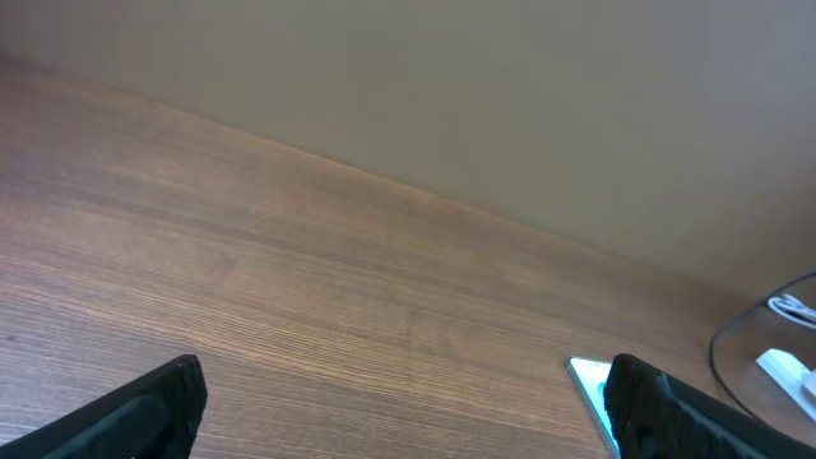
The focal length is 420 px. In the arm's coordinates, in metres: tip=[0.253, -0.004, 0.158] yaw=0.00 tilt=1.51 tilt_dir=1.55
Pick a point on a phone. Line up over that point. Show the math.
Phone: pixel (588, 370)
Spot straight below the gripper: below the picture
Offset right in the picture ≈ 0.247 m
Offset up in the picture ≈ 0.214 m
Picture right, in the arm's axes = (cos(yaw), sin(yaw)) = (cos(0.00), sin(0.00)) = (1.000, 0.000)
Picture up, in the arm's axes = (-sin(yaw), cos(yaw)) = (0.000, 1.000)
Move = offset right × picture right + offset up × picture up = 0.247 × (1.000, 0.000) + 0.214 × (0.000, 1.000) = (0.247, 0.214) m
New position = tip + move = (0.253, -0.004) + (0.247, 0.214) = (0.500, 0.210) m
Length of the move = √(0.247² + 0.214²) = 0.327 m
Already lined up (within 0.02 m)? 0.327 ≥ 0.02, so no
